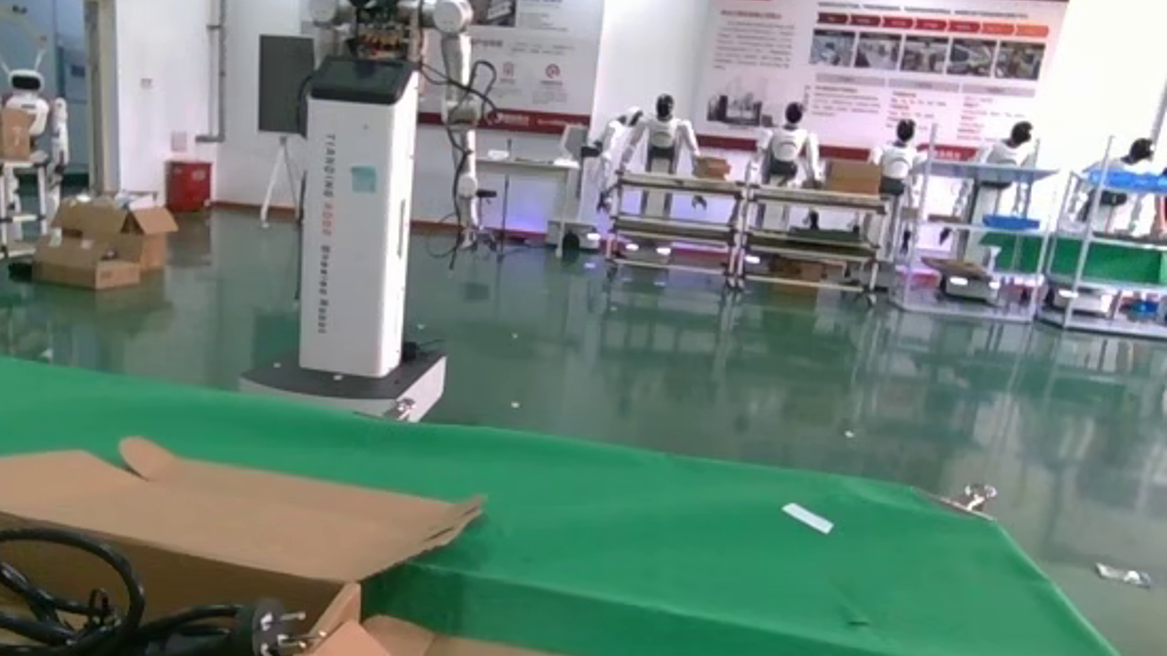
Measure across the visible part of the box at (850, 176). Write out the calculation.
Actual size: about 33.8 cm
Edges: (828, 174), (879, 180)
Size in the image = sqrt((879 - 828)^2 + (180 - 174)^2) = 51 px
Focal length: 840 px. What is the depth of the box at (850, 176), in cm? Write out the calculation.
Distance from the camera = focal length * actual size / size in the image = 840 * 33.8 / 51 = 556.7 cm
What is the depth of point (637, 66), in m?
6.292
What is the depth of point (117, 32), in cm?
607.4
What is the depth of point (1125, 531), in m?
2.649
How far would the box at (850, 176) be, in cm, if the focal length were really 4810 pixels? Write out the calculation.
Distance from the camera = focal length * actual size / size in the image = 4810 * 33.8 / 51 = 3187.8 cm
